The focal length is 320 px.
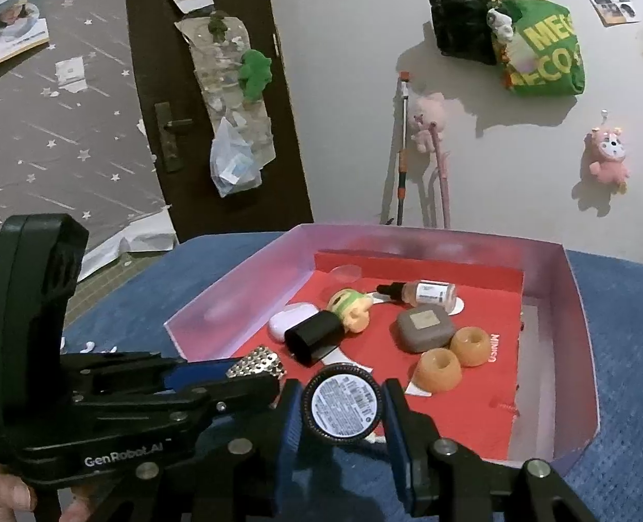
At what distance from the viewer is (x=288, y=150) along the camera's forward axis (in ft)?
4.973

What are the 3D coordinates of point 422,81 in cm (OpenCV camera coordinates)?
(39.8, -76.8, 111.6)

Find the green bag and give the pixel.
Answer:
(543,51)

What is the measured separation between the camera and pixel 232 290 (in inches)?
12.49

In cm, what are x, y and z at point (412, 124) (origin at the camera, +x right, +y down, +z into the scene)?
(35.6, -56.7, 116.1)

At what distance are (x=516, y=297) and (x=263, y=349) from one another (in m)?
0.257

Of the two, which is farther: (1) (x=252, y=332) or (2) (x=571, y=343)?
(1) (x=252, y=332)

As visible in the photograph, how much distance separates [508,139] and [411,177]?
475 mm

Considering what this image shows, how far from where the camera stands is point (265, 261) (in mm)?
357

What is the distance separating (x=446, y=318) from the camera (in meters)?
0.262

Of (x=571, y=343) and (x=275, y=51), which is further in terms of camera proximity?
(x=275, y=51)

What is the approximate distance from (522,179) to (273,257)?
1.176 m

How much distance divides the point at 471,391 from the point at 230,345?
0.235m

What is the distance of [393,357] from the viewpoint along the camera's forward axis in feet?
0.846

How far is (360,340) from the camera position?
28.6cm

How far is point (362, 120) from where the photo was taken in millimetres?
1348

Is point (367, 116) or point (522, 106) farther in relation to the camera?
point (367, 116)

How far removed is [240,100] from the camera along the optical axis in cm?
116.9

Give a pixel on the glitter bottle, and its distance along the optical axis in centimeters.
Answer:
(343, 406), 10.0 centimeters
